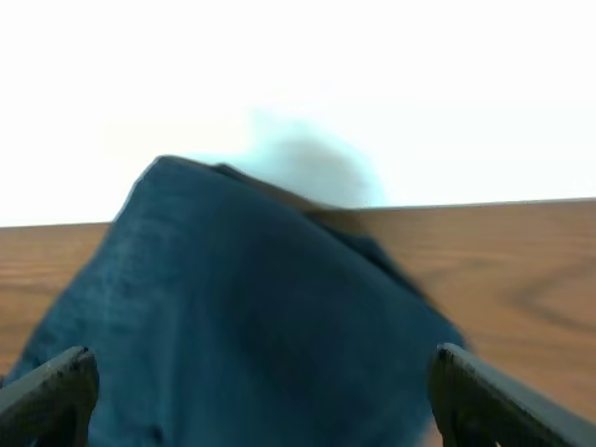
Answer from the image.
Q1. Estimate the camera's range to the surface at (334, 426). Report lengths in millimeters.
A1. 248 mm

Q2. The surface at (49, 383) to the surface at (334, 426), how far? Report lengths in millimeters.
A2. 211 mm

Q3. Please report the distance between the lens and the surface at (229, 128). Report lengths in millimeters.
A3. 323 mm

